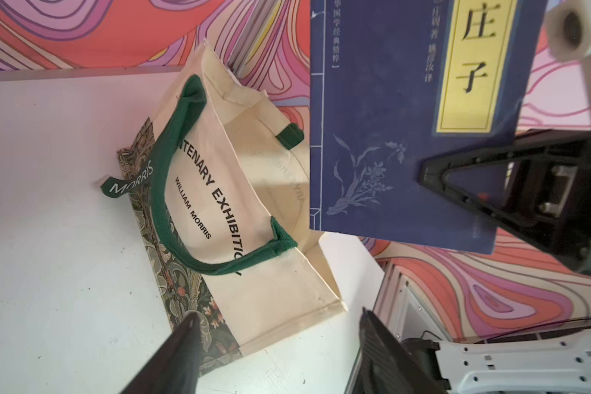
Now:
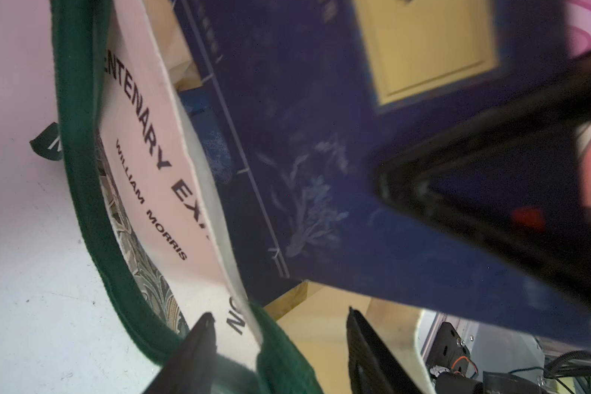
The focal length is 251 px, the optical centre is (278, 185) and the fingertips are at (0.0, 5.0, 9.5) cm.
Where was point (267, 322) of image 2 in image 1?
[276, 224]
